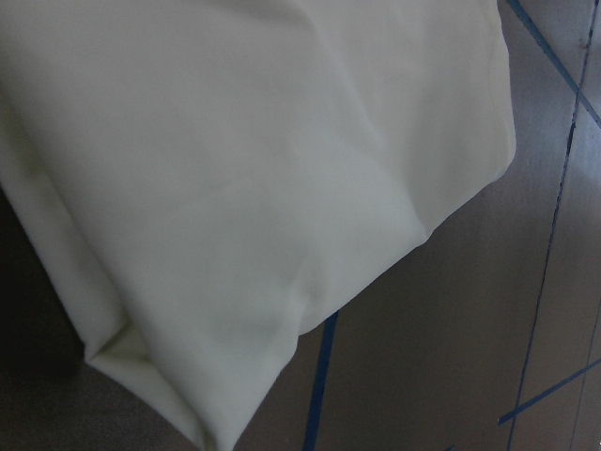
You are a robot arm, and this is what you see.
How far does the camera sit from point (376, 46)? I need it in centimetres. 23.9 centimetres.
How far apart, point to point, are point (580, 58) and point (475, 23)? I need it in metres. 0.308 metres.
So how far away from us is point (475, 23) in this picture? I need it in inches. 12.1 inches.
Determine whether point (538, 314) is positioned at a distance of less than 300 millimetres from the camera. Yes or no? No.
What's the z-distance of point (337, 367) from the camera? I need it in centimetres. 26.6 centimetres.
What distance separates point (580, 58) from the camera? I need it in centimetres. 52.1 centimetres.
